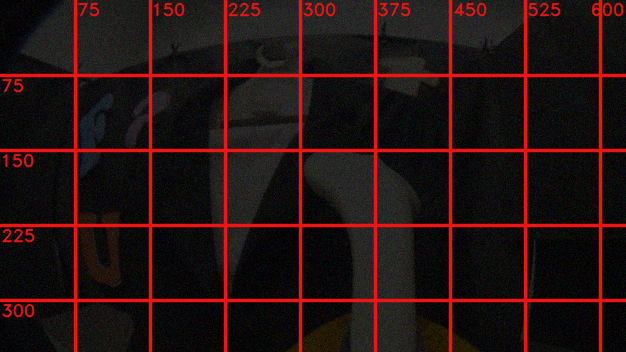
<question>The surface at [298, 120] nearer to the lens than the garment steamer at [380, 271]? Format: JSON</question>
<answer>{"result": false}</answer>
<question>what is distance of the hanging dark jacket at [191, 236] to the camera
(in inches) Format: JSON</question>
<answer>{"result_in": 9.1}</answer>
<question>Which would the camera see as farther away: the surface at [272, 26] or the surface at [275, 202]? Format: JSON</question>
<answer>{"result": "surface at [272, 26]"}</answer>
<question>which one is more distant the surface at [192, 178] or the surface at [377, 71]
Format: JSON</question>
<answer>{"result": "surface at [377, 71]"}</answer>
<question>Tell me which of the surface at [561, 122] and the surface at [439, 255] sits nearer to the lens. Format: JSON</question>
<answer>{"result": "surface at [439, 255]"}</answer>
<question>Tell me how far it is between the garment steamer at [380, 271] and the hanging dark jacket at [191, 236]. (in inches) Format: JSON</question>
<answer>{"result_in": 7.4}</answer>
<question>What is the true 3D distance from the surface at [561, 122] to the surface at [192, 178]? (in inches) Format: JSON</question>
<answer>{"result_in": 26.9}</answer>
